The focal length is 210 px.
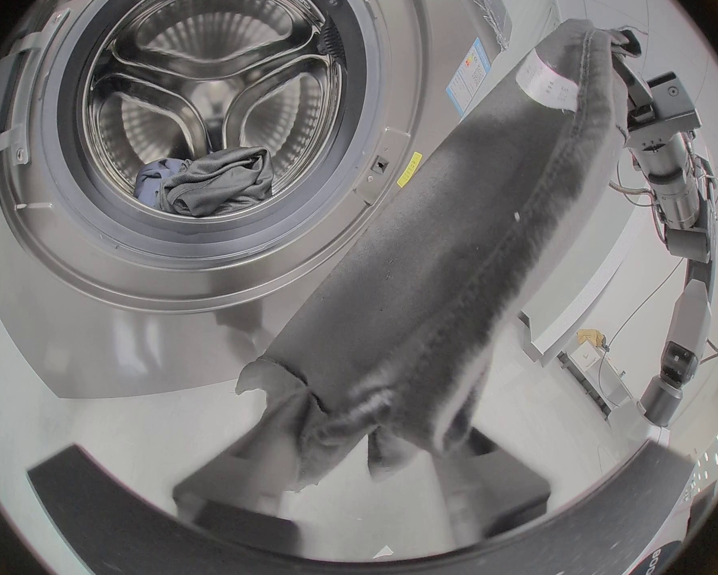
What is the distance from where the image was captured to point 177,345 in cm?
23.2

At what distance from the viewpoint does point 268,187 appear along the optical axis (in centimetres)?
26.4

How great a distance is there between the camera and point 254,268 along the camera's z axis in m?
0.24

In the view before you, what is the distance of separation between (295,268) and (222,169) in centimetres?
16.5

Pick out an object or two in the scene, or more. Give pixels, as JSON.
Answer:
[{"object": "cloth", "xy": [454, 276]}]

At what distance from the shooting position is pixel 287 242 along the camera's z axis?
0.24 metres

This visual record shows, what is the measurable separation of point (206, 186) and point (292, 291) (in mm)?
184

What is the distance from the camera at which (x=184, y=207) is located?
0.642 ft

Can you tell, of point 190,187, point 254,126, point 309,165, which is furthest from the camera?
point 254,126

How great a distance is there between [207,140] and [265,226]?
27.8 cm

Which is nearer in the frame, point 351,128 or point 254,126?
point 351,128

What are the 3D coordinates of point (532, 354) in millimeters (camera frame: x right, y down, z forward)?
(1339, 528, 1296)

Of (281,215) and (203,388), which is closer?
(281,215)

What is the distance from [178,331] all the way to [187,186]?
0.608ft

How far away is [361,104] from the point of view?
0.564ft

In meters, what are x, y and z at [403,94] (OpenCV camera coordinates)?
(0.053, -0.223, 0.182)

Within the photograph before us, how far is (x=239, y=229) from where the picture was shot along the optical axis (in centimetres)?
22.9

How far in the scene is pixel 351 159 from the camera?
211 millimetres
